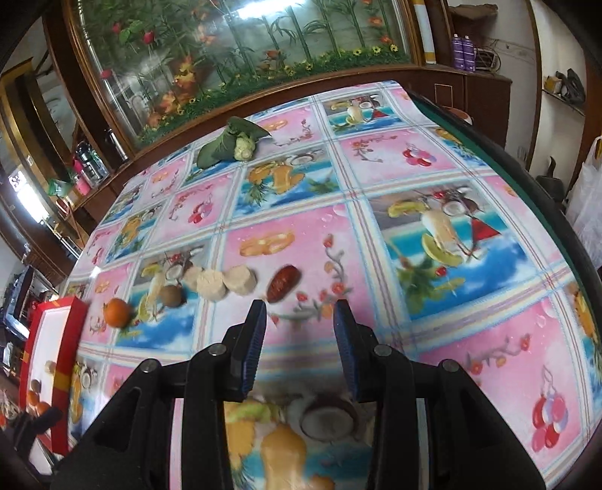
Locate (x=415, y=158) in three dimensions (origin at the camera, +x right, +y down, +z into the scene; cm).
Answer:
(14.3, -11.0, 24.2)

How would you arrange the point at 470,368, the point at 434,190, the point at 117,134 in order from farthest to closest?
the point at 117,134 → the point at 434,190 → the point at 470,368

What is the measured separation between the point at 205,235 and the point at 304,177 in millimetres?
137

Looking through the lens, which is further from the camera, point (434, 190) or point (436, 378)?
point (434, 190)

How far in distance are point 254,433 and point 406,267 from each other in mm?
156

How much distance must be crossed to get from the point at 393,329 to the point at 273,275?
0.095 metres

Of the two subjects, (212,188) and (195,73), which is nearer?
(212,188)

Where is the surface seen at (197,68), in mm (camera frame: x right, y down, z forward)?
(-536, -956, 868)

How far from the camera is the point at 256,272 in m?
0.196

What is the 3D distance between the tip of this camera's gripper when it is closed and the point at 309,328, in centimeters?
2.9

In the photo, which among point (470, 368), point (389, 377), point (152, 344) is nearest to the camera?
point (389, 377)

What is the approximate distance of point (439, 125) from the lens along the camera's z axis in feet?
0.950

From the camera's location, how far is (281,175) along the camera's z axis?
293 mm

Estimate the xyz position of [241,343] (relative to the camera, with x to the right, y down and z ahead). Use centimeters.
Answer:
(-2.2, 3.7, 8.4)

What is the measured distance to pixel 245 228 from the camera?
0.239 metres

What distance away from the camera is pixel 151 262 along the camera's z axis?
256 mm

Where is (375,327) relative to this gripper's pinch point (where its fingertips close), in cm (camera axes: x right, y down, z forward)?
(4.9, 1.4, 0.8)

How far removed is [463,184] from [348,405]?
0.231 m

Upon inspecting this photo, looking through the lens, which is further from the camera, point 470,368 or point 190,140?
point 190,140

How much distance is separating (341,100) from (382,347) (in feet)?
1.469

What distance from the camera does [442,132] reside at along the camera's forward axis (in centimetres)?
27.3

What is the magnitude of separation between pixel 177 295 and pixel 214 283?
4.4 cm

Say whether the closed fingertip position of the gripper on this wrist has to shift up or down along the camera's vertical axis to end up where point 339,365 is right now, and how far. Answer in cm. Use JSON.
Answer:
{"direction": "down", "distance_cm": 3.5}

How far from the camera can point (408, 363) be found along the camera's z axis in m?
0.068

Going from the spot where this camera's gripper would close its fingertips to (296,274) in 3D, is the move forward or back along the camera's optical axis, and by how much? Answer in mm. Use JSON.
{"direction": "forward", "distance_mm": 44}

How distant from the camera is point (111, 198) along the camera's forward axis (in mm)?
1161

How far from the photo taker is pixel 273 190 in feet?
0.897
